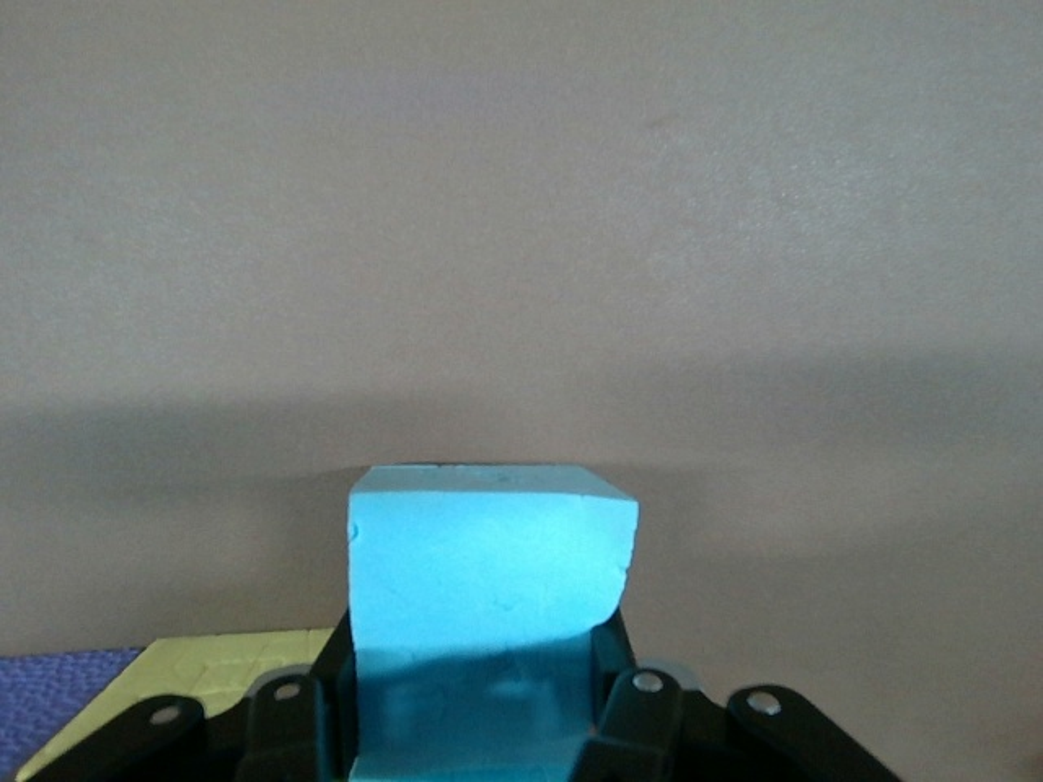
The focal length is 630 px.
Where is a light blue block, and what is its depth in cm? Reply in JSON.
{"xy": [486, 569], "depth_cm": 12.8}
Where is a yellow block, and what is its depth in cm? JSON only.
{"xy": [212, 668], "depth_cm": 18.0}
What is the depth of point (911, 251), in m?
0.192
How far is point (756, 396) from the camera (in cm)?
19.5
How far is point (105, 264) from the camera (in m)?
0.184
